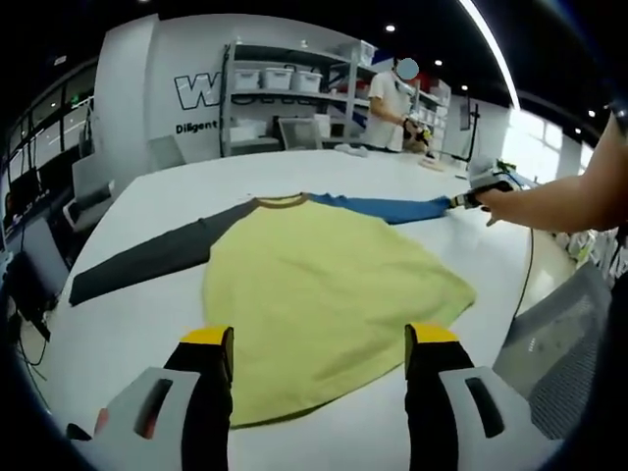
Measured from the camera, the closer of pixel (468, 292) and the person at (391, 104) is pixel (468, 292).
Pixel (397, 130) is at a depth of 56.0 inches.
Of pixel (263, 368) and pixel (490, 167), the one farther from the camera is pixel (490, 167).
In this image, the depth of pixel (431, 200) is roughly 22.2 inches.
